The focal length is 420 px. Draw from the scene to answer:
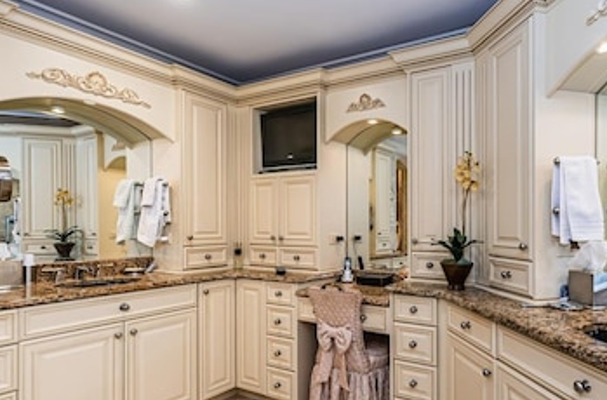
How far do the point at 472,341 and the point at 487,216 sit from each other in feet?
2.42

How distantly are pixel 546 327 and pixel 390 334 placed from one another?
113cm

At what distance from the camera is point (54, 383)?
233 centimetres

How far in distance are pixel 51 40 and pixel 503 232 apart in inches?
107

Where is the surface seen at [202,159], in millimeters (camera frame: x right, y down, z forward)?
(-680, -269, 3385)

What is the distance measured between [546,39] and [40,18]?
2617mm

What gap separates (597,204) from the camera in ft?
5.30

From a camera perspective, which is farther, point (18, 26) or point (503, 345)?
point (18, 26)

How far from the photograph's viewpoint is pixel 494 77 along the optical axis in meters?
2.14

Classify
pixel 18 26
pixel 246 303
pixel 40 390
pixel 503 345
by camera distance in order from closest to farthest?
pixel 503 345 < pixel 40 390 < pixel 18 26 < pixel 246 303

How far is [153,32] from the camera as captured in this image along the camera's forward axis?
10.4ft

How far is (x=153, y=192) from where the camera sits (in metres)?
3.22

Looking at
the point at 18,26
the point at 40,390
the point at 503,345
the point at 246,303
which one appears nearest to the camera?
the point at 503,345

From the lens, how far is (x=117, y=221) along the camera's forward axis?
11.0 feet

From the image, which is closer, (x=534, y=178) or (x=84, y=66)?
(x=534, y=178)

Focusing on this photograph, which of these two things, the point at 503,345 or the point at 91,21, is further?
the point at 91,21

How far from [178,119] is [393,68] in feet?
5.13

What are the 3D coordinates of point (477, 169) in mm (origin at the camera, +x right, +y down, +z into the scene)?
(991, -167, 2210)

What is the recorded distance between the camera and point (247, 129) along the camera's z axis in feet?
11.8

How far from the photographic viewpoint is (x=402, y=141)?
11.4 feet

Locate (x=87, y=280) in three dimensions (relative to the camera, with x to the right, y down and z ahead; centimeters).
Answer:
(-134, 56, 302)

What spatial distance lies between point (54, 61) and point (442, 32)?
2.32 metres

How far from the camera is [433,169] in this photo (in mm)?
2479
